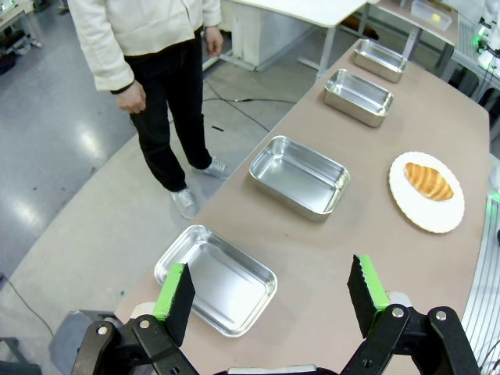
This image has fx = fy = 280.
Measure the container @ [301, 177] for me, longest side. In cm, please. Answer in JSON. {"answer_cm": 18.7}
Estimate how far from the lens the plate @ [434, 216] is. In cm, please. Answer in JSON. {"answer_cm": 54.9}
Please tell me the depth of the container @ [301, 177] as seen from the camera. In cm, please. Answer in JSON. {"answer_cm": 59.7}
